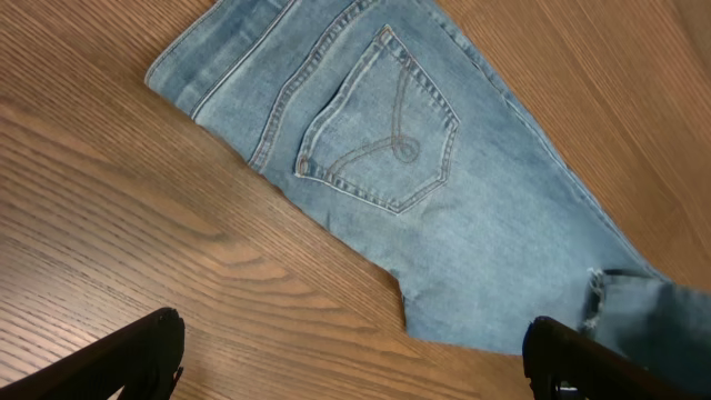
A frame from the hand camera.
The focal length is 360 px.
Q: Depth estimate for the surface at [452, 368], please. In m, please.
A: 0.415 meters, roughly.
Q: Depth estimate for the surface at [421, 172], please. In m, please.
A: 0.357 meters, roughly.
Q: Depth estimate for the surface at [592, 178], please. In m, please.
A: 0.449 meters, roughly.
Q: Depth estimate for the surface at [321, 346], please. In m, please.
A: 0.349 meters, roughly.
